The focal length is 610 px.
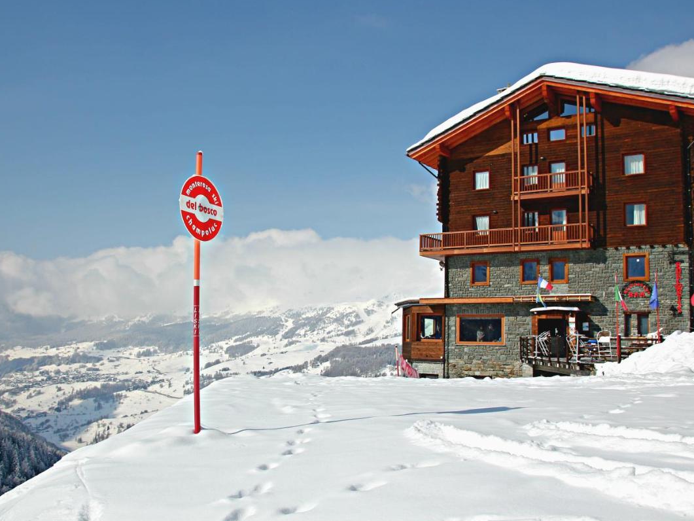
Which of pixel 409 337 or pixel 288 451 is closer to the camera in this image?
pixel 288 451

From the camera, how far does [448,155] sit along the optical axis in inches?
1340

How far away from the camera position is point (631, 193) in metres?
29.5

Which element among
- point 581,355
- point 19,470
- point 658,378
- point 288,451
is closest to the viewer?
point 288,451

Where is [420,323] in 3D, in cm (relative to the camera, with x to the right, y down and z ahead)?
(397, 339, 3333)

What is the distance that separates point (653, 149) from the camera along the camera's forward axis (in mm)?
29221

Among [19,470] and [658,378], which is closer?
[658,378]

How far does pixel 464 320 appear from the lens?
3200 centimetres

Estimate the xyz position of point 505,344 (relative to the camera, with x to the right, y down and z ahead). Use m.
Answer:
(7.93, 4.19, 30.65)

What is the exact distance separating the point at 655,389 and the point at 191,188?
9.74 metres

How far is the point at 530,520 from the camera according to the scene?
12.1 ft

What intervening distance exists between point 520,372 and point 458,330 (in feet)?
12.5

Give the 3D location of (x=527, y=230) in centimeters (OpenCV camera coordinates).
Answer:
(918, -155, 3118)

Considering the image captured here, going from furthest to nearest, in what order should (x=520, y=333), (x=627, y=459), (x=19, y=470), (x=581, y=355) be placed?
(x=19, y=470), (x=520, y=333), (x=581, y=355), (x=627, y=459)

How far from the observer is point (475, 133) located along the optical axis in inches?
1317

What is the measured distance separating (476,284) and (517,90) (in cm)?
1019

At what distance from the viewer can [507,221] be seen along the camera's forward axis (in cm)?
3215

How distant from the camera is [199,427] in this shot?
7.55 meters

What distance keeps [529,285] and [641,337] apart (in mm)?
6167

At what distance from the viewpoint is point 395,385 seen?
14.5 m

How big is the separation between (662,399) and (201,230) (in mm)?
7631

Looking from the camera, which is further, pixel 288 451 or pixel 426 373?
pixel 426 373

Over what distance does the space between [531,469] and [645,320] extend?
26464mm
